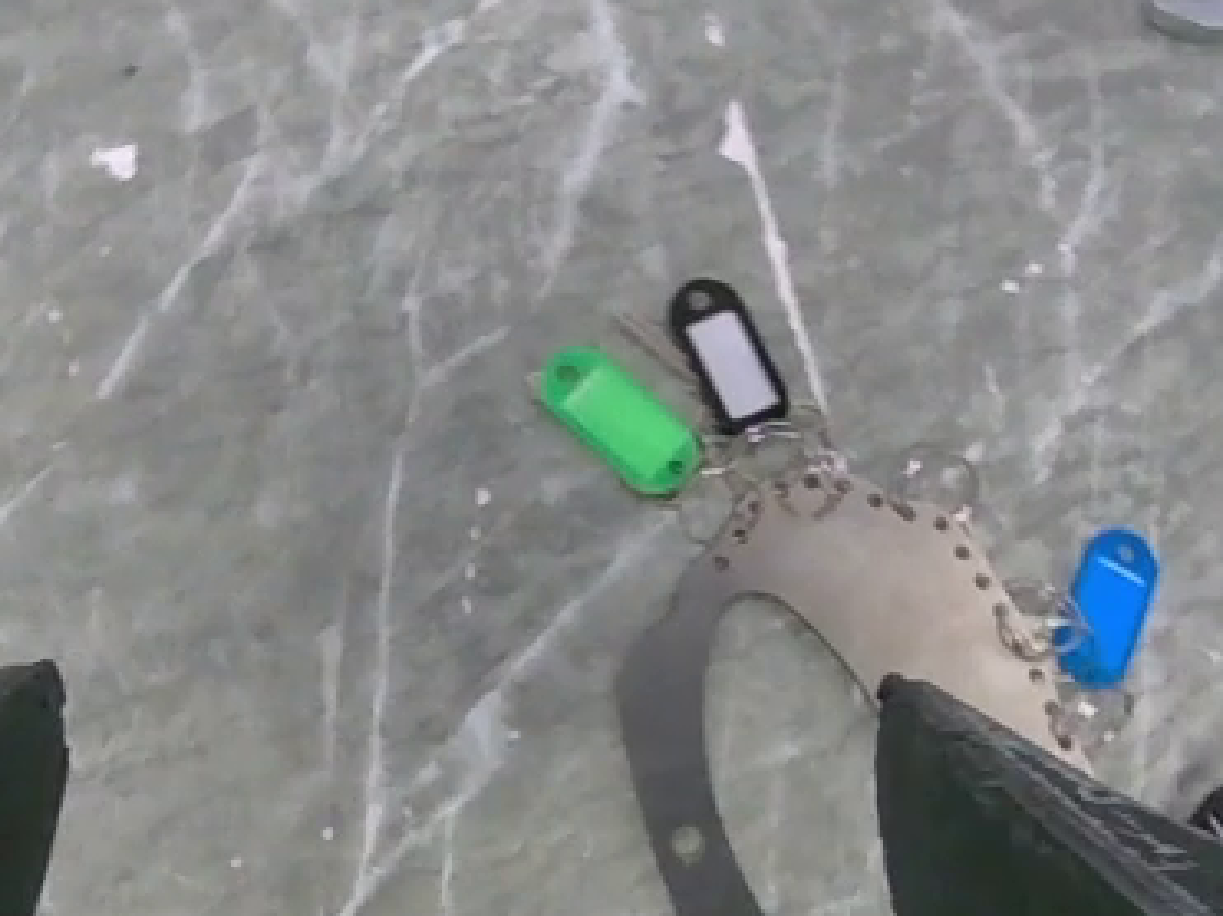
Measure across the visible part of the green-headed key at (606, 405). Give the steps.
Actual span ≈ 4.9 cm
Edge pixels: (555, 354), (683, 482)
Apparent span = √((683 - 555)² + (482 - 354)²) = 181 px
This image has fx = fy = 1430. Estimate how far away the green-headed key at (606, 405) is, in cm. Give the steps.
Depth = focal length × actual span / apparent span = 1430 × 4.9 / 181 = 38.7 cm
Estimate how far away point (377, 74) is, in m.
0.407
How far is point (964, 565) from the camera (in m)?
0.392
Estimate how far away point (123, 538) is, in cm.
35.9
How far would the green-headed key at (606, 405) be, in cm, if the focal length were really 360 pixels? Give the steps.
Depth = focal length × actual span / apparent span = 360 × 4.9 / 181 = 9.7 cm
